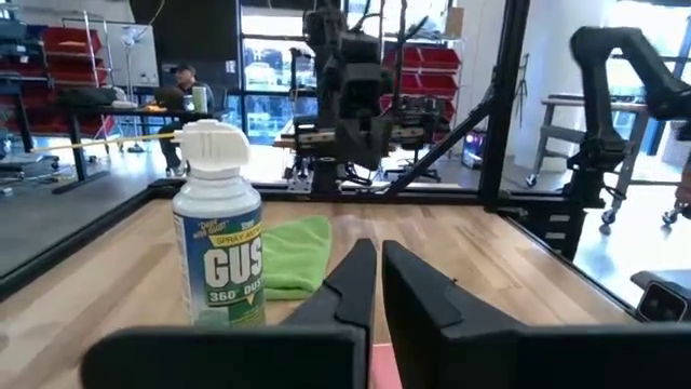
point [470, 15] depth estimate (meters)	3.158
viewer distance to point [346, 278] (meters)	0.077
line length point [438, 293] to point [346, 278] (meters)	0.020
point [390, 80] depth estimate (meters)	0.447
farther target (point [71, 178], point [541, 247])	point [71, 178]
